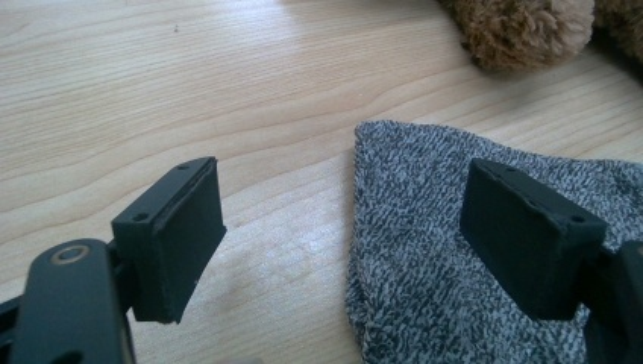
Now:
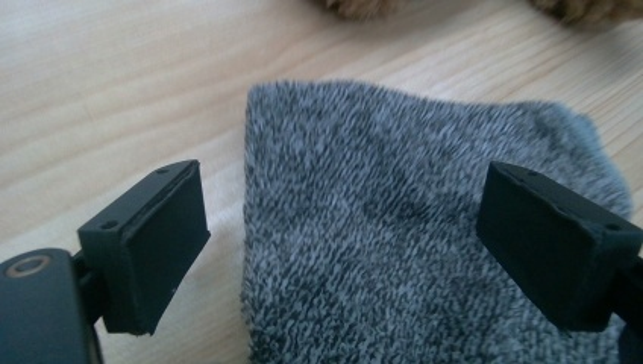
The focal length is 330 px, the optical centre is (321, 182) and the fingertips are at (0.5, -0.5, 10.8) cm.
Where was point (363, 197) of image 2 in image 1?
[455, 228]
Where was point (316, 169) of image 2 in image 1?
[417, 197]
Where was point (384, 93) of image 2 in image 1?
[475, 139]
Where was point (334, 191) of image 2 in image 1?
[431, 219]
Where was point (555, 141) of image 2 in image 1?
[637, 199]
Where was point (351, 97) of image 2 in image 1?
[447, 140]
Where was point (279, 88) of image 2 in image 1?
[386, 125]
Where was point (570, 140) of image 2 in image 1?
out of view
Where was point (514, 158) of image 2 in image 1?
[596, 209]
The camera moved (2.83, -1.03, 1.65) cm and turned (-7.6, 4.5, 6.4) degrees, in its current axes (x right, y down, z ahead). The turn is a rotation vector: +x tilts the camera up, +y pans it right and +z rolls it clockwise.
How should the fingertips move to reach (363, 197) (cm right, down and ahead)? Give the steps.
Same point in image 1: (455, 228)
Lens distortion: small
Corrected for the turn = (455, 228) rotated by (7.6, -4.5, -6.4) degrees = (427, 170)
Parallax in x = 427 - 363 = 64 px
Pixels from centre = 427 - 321 = 106 px
Depth = (focal length * move right - pixels from centre * move ahead) / parallax = (330 * 2.83 - 106 * 1.65) / 64 = (933.9 - 174.9) / 64 = 759 / 64 = 11.9 cm
Right of the camera = (x - centre x) * depth / focal length = (363 - 321) * 11.9 / 330 = 1.5 cm
Down from the camera = (y - centre y) * depth / focal length = (197 - 182) * 11.9 / 330 = 0.5 cm
Offset = (right, down, depth) - fingertips = (1.5, 0.5, 11.9) - (0.5, -0.5, 10.8) = (1.0, 1.0, 1.1) cm
If I closed now, would that point be between the fingertips? maybe
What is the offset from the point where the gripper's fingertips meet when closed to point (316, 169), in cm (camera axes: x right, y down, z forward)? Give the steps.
Same point in image 1: (417, 197)
Lens distortion: small
Corrected for the turn = (417, 197) rotated by (7.6, -4.5, -6.4) degrees = (388, 144)
Parallax in x = 388 - 316 = 72 px
Pixels from centre = 388 - 321 = 67 px
Depth = (focal length * move right - pixels from centre * move ahead) / parallax = (330 * 2.83 - 67 * 1.65) / 72 = (933.9 - 110.55) / 72 = 823.35 / 72 = 11.4 cm
Right of the camera = (x - centre x) * depth / focal length = (316 - 321) * 11.4 / 330 = -0.2 cm
Down from the camera = (y - centre y) * depth / focal length = (169 - 182) * 11.4 / 330 = -0.4 cm
Offset = (right, down, depth) - fingertips = (-0.2, -0.4, 11.4) - (0.5, -0.5, 10.8) = (-0.7, 0.1, 0.6) cm
If I closed now, would that point be between the fingertips? maybe
